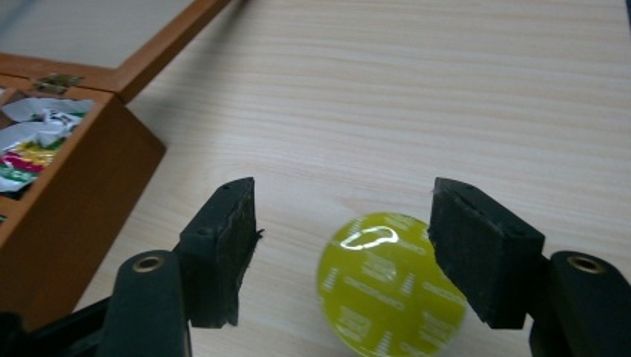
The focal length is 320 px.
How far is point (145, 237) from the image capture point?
0.590ft

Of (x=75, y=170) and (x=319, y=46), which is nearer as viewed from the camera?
(x=75, y=170)

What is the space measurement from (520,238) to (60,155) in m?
0.179

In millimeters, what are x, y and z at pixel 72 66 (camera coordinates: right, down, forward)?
(-140, -65, 185)

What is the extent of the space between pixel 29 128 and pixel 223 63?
4.86 inches

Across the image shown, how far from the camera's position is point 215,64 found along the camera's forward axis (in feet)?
0.785

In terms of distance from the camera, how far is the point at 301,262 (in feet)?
0.526

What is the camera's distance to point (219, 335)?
150mm

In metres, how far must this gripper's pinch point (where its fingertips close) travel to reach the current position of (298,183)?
0.072

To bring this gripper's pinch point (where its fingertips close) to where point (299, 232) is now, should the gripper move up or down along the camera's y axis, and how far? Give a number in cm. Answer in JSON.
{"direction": "down", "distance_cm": 2.2}

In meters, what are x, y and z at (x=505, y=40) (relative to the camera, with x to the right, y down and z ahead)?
(0.123, -0.089, 0.208)

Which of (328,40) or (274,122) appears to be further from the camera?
(328,40)

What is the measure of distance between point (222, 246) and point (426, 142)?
145 millimetres

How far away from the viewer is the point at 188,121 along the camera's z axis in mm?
216

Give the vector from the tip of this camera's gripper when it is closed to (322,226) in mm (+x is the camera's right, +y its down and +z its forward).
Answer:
(-5, 19, 55)

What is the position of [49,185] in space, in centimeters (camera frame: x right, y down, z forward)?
(-11.7, 0.3, 14.1)

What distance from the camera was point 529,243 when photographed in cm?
6.4

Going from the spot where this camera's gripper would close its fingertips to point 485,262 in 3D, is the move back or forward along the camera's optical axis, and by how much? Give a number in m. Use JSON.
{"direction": "back", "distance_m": 0.043}

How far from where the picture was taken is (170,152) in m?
0.206

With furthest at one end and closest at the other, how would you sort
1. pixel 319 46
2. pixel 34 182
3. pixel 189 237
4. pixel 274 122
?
pixel 319 46, pixel 274 122, pixel 34 182, pixel 189 237

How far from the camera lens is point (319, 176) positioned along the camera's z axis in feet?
0.597

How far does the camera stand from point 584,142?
0.167 meters

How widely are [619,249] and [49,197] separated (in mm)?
252

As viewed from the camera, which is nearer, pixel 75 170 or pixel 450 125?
pixel 75 170

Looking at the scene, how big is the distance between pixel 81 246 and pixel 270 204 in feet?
0.318

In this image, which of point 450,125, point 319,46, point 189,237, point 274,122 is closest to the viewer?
point 189,237

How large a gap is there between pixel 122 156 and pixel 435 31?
0.696 feet
